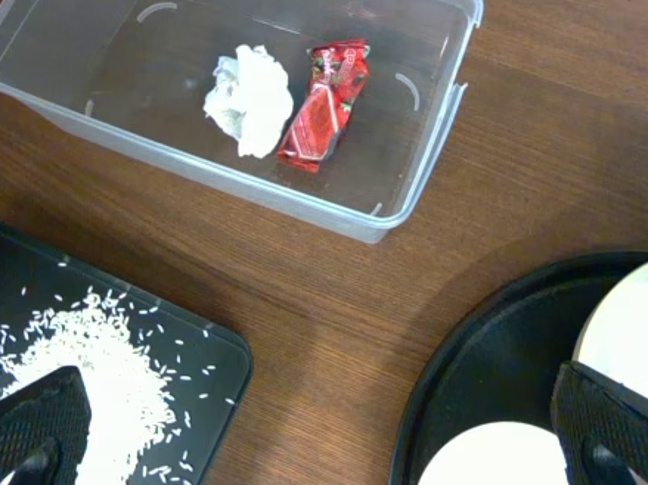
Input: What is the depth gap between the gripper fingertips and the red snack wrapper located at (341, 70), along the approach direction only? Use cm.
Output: 33.5 cm
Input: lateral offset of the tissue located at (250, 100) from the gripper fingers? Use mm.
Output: 58 mm to the left
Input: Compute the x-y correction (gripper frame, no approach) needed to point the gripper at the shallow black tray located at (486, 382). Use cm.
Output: 11.8 cm to the right, 18.4 cm down
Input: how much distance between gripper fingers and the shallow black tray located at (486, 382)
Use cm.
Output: 28.8 cm
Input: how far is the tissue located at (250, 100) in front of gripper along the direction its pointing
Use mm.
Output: 308 mm
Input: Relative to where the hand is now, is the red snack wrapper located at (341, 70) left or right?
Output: Right
